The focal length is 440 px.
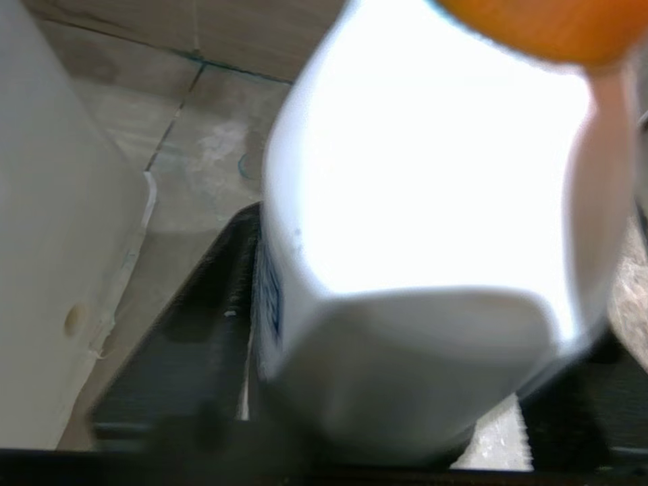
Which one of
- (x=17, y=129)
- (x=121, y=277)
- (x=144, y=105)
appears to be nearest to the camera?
(x=17, y=129)

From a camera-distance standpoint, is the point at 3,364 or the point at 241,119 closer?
the point at 3,364

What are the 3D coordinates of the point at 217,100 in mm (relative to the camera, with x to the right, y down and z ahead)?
(-102, -136, 417)

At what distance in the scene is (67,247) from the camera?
0.756ft

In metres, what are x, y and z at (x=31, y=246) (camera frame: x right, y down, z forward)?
(-0.135, 0.001, 0.202)

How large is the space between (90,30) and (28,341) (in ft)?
1.168

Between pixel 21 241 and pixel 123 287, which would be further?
pixel 123 287

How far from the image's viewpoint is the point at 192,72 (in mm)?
429

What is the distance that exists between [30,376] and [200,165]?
206mm

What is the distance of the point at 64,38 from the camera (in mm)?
423

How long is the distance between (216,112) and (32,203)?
0.235 metres

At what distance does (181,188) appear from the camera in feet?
1.145

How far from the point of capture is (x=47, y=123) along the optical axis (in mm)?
204

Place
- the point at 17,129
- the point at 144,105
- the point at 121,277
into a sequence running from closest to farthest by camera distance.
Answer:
the point at 17,129, the point at 121,277, the point at 144,105

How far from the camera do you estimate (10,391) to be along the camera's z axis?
0.199m

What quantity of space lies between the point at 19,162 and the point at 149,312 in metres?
0.127

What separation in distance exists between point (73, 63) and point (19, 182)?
0.278 meters

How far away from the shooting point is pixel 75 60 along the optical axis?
0.410m

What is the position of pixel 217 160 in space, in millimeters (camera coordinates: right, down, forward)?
(-91, -71, 373)

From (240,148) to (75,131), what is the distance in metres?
0.170

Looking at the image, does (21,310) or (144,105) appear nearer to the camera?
(21,310)

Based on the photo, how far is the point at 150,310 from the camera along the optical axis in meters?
0.287

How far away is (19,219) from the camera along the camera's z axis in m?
0.193
